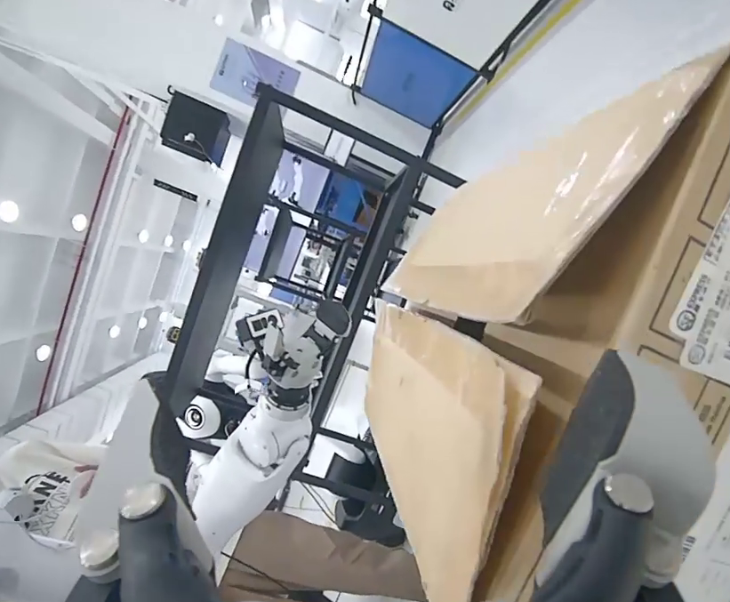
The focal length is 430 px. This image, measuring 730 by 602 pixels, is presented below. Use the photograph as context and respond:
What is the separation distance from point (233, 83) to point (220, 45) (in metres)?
0.271

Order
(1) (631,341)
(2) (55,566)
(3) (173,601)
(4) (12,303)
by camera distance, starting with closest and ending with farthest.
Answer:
1. (3) (173,601)
2. (1) (631,341)
3. (2) (55,566)
4. (4) (12,303)

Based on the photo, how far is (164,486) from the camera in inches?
3.20

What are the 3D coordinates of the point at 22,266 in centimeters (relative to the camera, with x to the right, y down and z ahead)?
(-393.4, -36.1, 499.7)

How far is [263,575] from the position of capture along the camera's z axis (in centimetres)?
91.4

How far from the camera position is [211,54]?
10.952ft

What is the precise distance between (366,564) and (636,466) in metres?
1.150

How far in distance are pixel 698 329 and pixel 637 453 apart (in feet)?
0.298

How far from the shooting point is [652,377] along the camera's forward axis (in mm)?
82

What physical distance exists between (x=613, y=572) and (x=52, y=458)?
1.274 metres

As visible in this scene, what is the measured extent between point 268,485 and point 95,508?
2.086 ft

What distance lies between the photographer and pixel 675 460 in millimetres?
71

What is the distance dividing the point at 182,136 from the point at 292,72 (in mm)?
970

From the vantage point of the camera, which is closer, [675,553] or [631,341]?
[675,553]

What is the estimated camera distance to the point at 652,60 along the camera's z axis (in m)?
1.538

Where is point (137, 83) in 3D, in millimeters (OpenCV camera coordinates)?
(-1728, -1607, 3356)

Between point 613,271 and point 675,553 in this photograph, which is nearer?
point 675,553

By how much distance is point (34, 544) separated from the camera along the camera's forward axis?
1.815ft

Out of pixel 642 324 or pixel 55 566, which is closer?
pixel 642 324

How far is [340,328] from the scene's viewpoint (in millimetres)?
599

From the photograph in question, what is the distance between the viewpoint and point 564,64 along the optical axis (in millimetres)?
2267

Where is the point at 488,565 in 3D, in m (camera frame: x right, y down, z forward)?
(0.046, 0.103, 0.153)

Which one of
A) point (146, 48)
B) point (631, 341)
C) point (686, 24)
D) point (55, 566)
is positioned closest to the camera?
point (631, 341)
